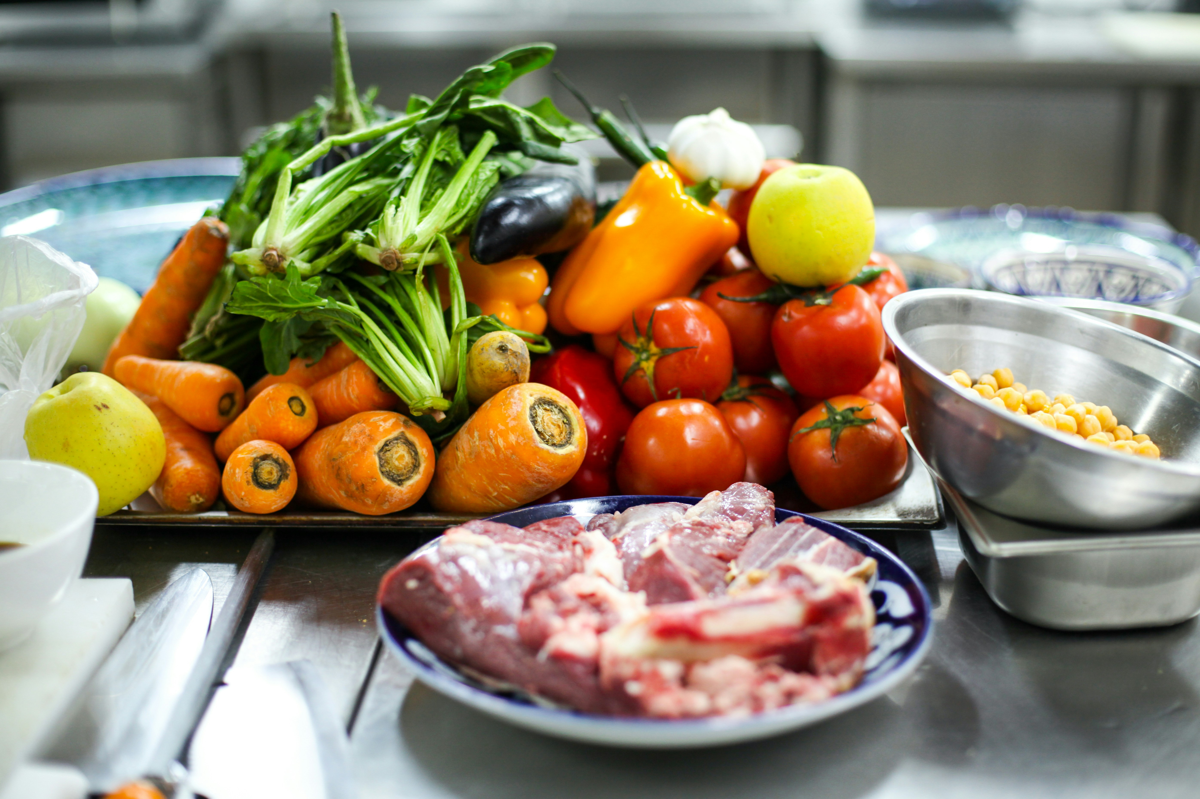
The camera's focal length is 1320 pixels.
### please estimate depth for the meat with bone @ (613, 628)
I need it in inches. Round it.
25 inches

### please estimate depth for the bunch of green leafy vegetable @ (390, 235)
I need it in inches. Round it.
33 inches

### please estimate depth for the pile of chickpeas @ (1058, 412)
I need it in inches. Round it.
30 inches

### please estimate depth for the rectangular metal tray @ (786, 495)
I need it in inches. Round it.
34 inches

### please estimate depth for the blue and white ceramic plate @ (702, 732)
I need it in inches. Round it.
23 inches

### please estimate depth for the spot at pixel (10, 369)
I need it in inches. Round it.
32 inches

